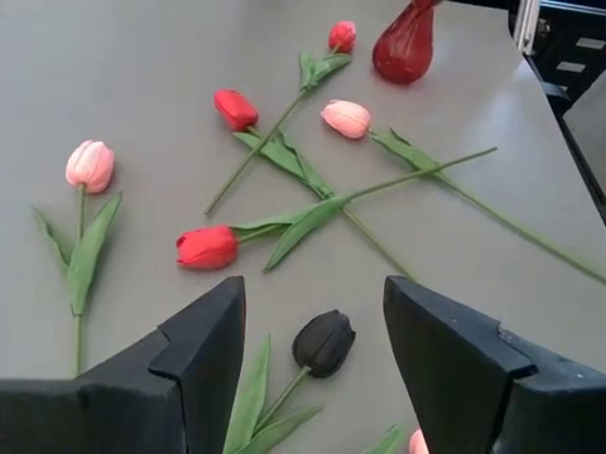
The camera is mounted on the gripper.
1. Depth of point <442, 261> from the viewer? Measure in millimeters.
roughly 356 mm
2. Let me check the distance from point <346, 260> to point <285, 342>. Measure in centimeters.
roughly 9 cm
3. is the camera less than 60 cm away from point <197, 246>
yes
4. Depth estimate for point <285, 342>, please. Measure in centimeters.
roughly 29 cm
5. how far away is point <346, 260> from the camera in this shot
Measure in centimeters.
roughly 34 cm
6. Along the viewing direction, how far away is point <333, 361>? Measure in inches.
roughly 11 in
